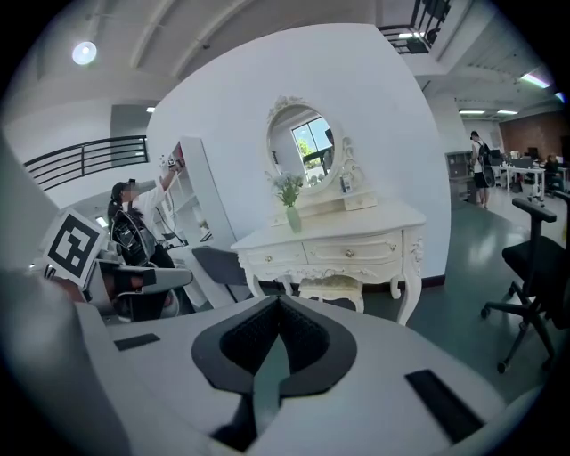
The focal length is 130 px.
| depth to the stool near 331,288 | 0.686 metres |
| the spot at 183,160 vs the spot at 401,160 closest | The spot at 401,160 |
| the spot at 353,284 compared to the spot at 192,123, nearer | The spot at 353,284 |
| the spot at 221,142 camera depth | 1.076 metres |
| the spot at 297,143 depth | 0.829 metres |
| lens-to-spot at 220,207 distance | 1.354 metres |
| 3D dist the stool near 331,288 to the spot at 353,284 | 0.117 metres |
